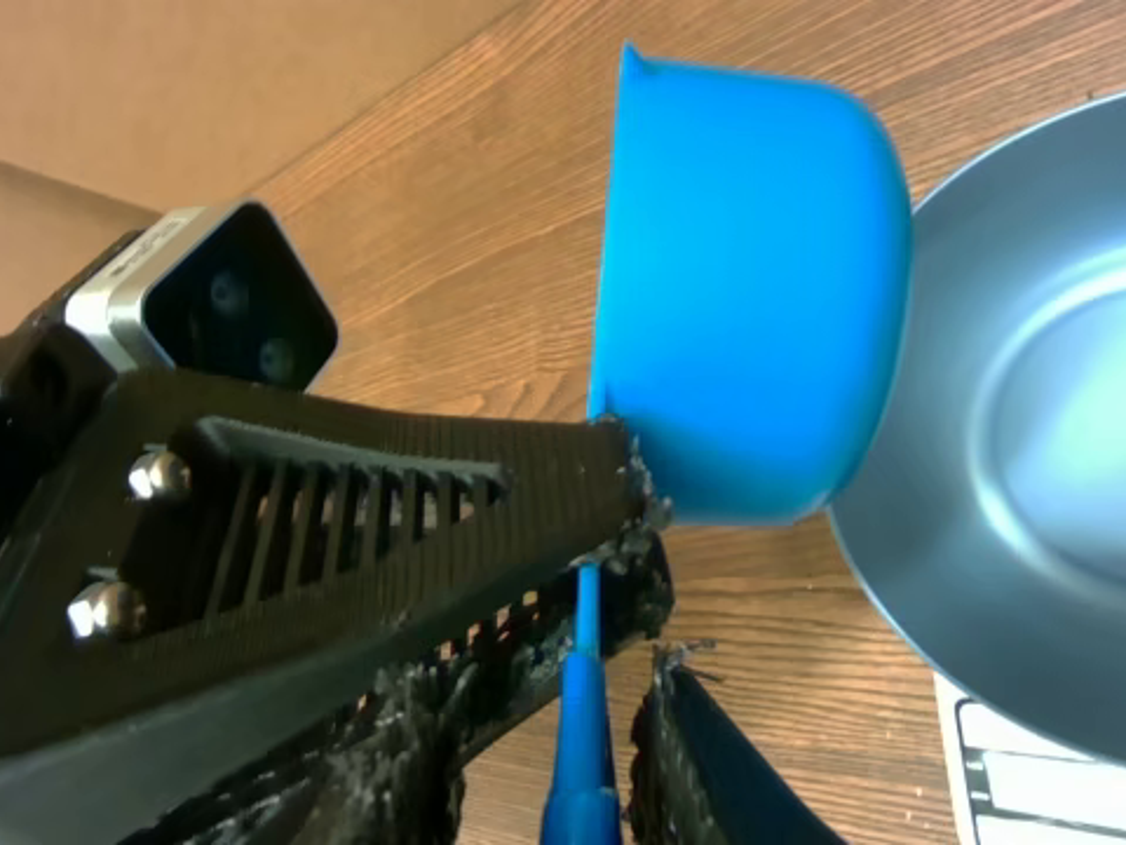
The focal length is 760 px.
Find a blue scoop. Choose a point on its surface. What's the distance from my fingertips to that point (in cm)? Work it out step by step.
Where the fingertips would meet: pixel (559, 698), depth ≈ 9.5 cm
Blue scoop: pixel (758, 226), depth ≈ 10.5 cm
Ahead = object depth - fingertip depth = 10.5 - 9.5 = 1.0 cm
Right of the fingertips ≈ 2.7 cm
Down from the fingertips ≈ -6.1 cm
Distance = sqrt(ahead^2 + right^2 + down^2) = sqrt(1.0^2 + 2.7^2 + (-6.1)^2) = 6.7 cm
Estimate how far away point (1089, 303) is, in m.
0.244
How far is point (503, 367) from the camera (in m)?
0.467
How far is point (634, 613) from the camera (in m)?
0.103
